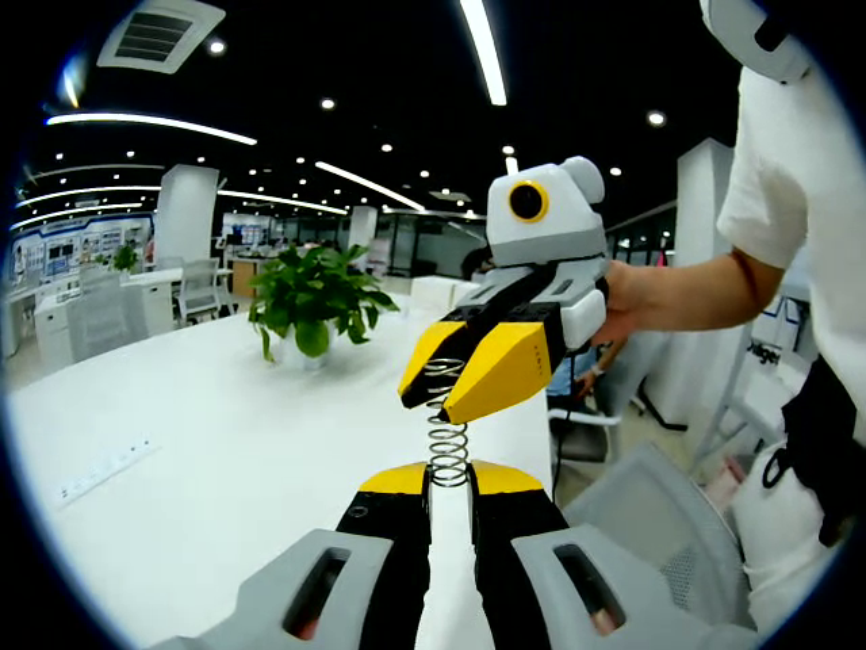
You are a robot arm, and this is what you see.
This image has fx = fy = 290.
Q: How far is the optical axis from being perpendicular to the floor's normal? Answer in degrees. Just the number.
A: 14
